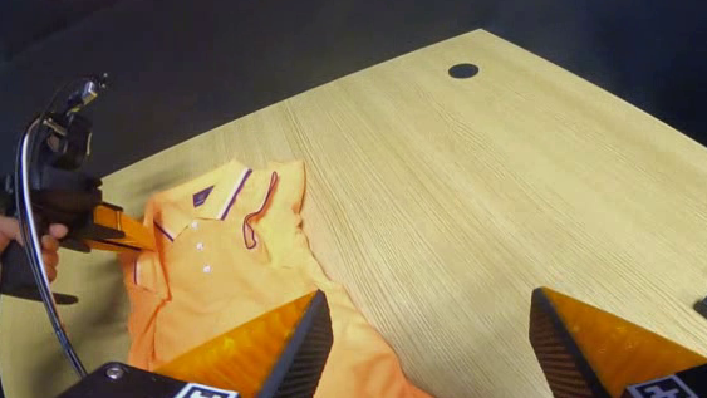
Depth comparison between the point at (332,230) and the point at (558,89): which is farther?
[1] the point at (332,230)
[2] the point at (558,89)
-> 2
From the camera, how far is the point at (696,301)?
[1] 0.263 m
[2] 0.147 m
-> 1
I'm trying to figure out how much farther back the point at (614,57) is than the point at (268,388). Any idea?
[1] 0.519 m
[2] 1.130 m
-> 1
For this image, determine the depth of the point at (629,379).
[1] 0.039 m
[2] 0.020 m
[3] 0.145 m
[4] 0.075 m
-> 4
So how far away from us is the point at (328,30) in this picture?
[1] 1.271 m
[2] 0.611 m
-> 2
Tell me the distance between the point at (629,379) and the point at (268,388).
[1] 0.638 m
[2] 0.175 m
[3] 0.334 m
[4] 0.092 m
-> 4
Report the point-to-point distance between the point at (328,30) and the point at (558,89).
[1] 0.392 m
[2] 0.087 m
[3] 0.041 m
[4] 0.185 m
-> 1
